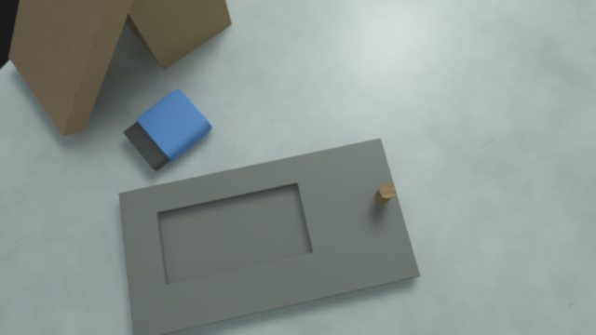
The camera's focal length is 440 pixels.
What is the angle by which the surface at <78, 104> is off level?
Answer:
89 degrees
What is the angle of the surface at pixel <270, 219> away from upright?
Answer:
90 degrees
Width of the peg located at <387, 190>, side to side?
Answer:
0.9 centimeters
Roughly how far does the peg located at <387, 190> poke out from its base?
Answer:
1.9 centimeters
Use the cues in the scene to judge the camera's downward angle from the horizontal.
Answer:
74 degrees
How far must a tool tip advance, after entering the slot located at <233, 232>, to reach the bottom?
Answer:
0.6 centimeters
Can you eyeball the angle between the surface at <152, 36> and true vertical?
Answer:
0 degrees
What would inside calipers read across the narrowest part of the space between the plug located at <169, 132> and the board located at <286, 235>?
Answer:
1.0 centimeters
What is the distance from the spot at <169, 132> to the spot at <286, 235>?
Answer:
9.8 centimeters
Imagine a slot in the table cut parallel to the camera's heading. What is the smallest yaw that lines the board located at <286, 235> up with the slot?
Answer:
80 degrees
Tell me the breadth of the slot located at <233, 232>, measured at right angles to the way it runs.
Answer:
4.4 centimeters
